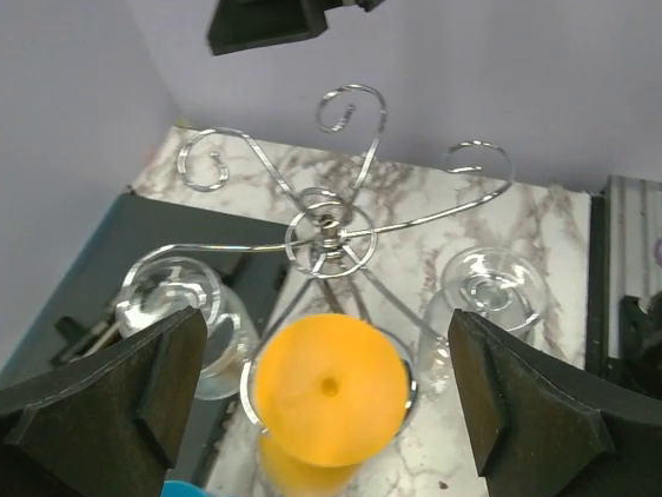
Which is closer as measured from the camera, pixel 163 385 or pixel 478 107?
pixel 163 385

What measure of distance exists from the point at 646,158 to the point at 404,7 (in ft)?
1.322

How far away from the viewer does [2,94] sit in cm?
55.2

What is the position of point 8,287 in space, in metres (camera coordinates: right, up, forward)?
(-0.412, -0.051, 0.597)

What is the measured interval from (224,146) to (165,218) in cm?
19.7

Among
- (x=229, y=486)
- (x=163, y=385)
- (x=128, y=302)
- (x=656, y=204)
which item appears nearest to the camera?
(x=163, y=385)

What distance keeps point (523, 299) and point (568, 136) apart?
1.684ft

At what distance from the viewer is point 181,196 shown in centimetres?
76.2

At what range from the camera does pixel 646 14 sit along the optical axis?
19.40 inches

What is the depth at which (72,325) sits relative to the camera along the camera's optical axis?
1.906 ft

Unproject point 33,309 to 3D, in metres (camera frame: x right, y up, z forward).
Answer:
(-0.401, -0.082, 0.629)

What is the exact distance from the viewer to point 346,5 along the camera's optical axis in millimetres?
254

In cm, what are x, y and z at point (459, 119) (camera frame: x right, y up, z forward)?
(19.1, 19.1, 68.2)

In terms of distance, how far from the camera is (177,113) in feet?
2.851

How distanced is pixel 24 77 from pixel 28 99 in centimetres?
2.6

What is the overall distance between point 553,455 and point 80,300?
656mm

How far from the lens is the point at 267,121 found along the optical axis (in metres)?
0.822

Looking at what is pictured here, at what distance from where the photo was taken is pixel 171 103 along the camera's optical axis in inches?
33.23

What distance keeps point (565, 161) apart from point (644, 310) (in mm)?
248

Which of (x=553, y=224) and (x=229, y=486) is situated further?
(x=553, y=224)

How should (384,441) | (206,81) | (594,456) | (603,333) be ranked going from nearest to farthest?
(594,456) < (384,441) < (603,333) < (206,81)

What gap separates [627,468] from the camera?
5.5cm
